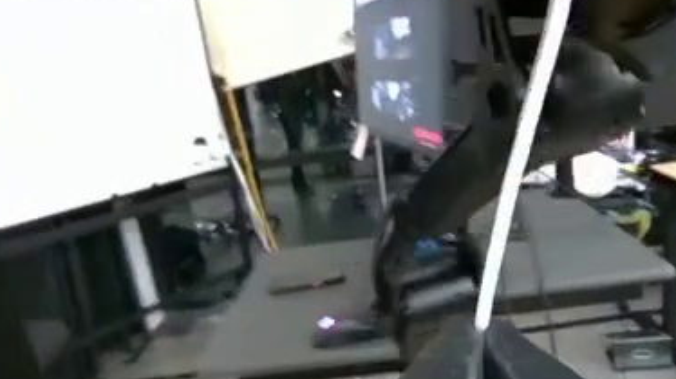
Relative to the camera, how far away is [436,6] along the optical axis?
0.939 metres

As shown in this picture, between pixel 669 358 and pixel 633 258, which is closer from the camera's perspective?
pixel 633 258

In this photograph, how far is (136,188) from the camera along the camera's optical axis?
2917 millimetres

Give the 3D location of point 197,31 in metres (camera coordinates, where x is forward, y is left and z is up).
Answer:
(3.132, 0.683, 0.783)

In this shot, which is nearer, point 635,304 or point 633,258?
point 633,258

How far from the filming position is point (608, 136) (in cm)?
26.4

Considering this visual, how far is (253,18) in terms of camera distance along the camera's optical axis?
3271 mm

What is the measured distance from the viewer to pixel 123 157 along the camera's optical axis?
113.08 inches

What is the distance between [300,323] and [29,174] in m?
1.939

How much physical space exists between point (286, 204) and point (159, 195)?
2.589 feet

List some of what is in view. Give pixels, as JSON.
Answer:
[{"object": "single white cord", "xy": [503, 228]}]

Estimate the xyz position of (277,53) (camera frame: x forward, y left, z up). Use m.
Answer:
(3.318, 0.311, 0.732)

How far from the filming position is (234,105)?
3.306m

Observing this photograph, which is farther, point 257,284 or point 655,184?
point 655,184

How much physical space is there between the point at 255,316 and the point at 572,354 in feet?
6.268

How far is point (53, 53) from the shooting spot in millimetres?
2640

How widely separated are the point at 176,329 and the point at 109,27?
1.647 metres

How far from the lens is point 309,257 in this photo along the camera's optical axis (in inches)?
55.35
